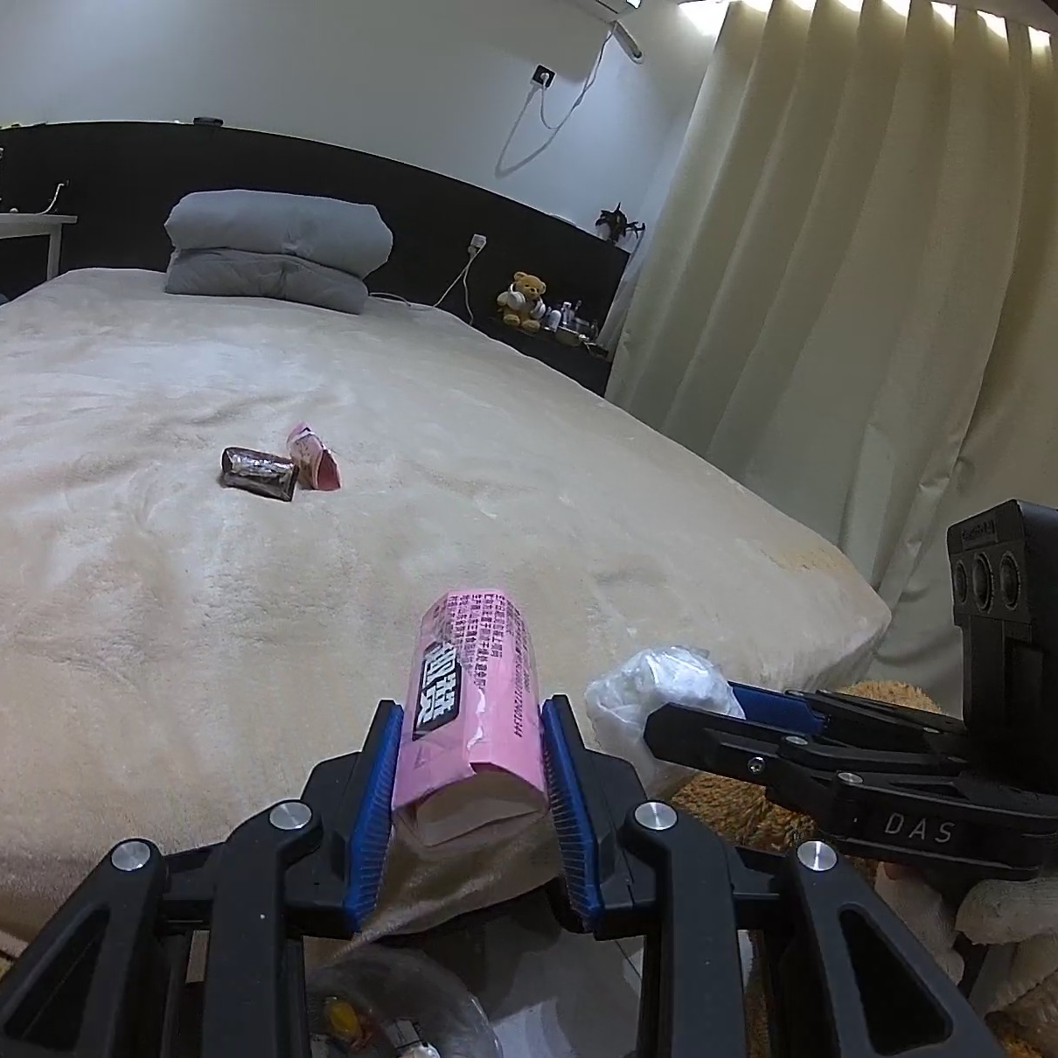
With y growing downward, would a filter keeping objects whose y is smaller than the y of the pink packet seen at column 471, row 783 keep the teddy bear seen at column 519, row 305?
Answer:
yes
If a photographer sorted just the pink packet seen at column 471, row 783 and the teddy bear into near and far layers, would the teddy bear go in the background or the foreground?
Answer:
the background
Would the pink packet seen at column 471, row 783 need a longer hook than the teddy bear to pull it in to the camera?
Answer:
no
